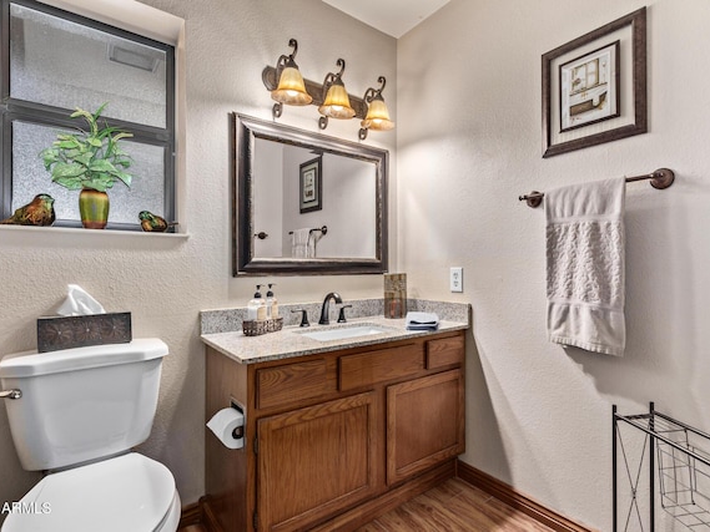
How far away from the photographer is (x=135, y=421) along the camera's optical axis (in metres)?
1.42

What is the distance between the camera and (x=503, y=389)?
6.27 feet

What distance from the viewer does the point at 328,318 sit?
214 centimetres

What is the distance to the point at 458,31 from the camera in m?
2.13

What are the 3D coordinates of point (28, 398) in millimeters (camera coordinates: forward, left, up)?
(1250, 1027, -416)

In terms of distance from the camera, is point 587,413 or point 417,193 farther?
point 417,193

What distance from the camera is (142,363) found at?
1437 mm

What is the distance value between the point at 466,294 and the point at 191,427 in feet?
4.85

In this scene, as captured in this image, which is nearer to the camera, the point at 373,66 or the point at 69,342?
the point at 69,342

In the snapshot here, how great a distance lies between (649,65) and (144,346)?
2.13 m

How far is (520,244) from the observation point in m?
1.83

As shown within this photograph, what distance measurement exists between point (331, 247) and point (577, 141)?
1294mm

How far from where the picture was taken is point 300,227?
211cm

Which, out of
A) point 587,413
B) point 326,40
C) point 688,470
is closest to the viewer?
point 688,470

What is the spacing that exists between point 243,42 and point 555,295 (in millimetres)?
1854

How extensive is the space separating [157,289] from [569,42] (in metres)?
2.04

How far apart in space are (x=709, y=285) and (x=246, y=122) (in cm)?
196

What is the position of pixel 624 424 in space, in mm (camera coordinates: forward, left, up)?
(1494, -1041, -612)

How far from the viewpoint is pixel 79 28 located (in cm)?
171

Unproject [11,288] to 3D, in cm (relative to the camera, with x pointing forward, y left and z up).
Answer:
(142, 123, -8)

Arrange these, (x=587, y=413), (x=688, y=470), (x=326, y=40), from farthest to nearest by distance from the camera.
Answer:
(x=326, y=40) > (x=587, y=413) > (x=688, y=470)

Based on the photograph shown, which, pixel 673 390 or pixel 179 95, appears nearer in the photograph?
pixel 673 390

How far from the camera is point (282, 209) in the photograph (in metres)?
2.04
